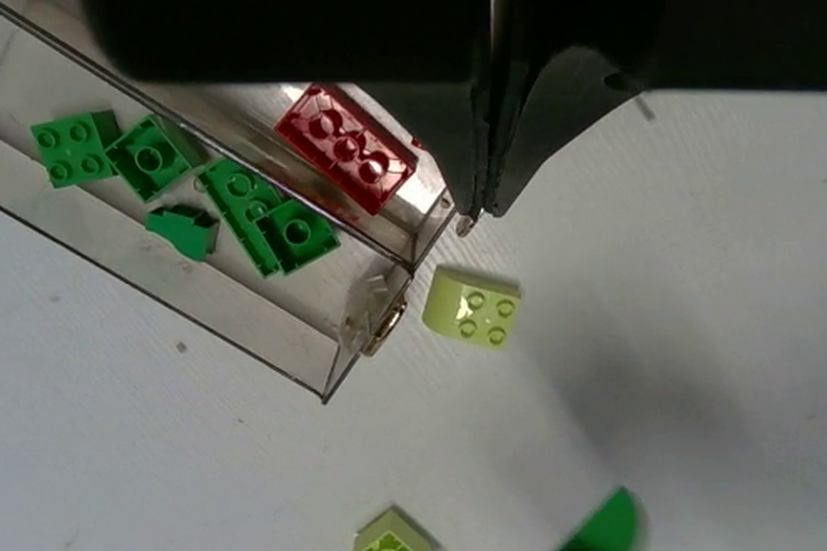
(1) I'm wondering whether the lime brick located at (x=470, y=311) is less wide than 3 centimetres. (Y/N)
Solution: N.
